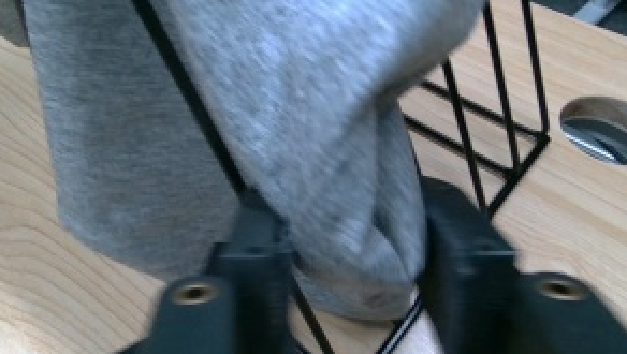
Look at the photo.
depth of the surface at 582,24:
30 cm
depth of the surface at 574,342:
6 cm
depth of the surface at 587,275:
19 cm
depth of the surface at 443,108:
26 cm
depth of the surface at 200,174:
14 cm
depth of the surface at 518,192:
22 cm
